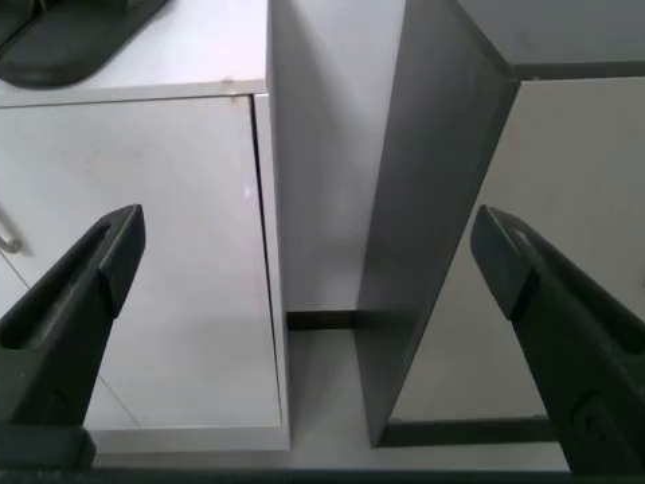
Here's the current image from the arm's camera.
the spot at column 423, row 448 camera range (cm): 96.9
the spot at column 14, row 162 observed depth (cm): 36.7
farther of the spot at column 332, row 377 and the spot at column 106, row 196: spot at column 332, row 377
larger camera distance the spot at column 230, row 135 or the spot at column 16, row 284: spot at column 16, row 284
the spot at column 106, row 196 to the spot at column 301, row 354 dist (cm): 73.5
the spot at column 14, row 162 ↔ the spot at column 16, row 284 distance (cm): 22.5
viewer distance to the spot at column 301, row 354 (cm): 105.6
